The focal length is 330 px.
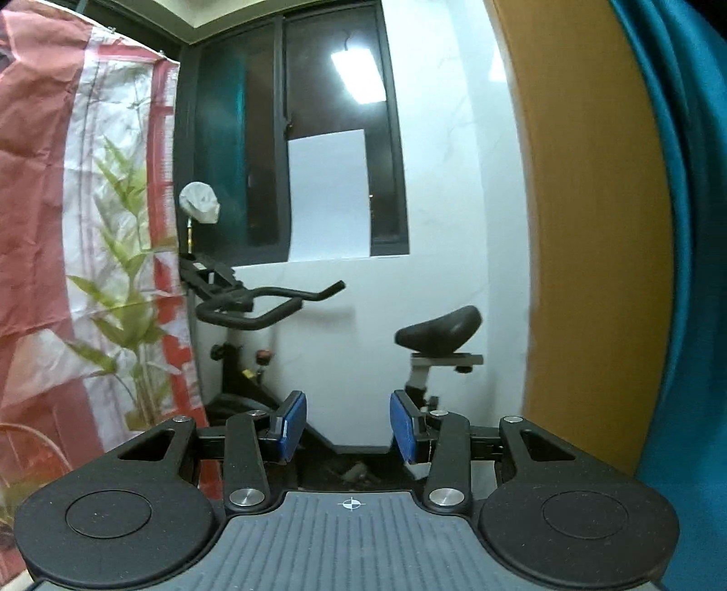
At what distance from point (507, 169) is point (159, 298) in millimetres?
961

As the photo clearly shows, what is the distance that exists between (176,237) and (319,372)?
29.06 inches

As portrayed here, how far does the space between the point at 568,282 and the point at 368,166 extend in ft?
3.335

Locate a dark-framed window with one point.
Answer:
(320, 106)

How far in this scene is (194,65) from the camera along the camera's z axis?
54.83 inches

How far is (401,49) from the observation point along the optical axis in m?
1.000

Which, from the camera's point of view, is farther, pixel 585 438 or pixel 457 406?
pixel 457 406

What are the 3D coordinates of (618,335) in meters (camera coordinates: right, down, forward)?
(0.497, 0.033, 0.475)

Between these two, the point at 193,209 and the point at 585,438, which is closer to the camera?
the point at 585,438

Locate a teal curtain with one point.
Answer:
(682, 227)

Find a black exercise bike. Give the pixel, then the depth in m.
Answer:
(235, 379), 1.080 m

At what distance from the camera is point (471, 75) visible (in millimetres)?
861

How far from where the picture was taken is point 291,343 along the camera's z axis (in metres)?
1.333

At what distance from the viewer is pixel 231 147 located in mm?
1471

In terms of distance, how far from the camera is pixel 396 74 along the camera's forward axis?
1030 mm

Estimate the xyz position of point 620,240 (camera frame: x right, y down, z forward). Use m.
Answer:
(0.487, -0.137, 0.445)

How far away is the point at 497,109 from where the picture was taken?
2.182ft

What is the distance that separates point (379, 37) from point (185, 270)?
4.278ft

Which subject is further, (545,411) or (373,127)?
(373,127)

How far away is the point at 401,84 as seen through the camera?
1.035 metres
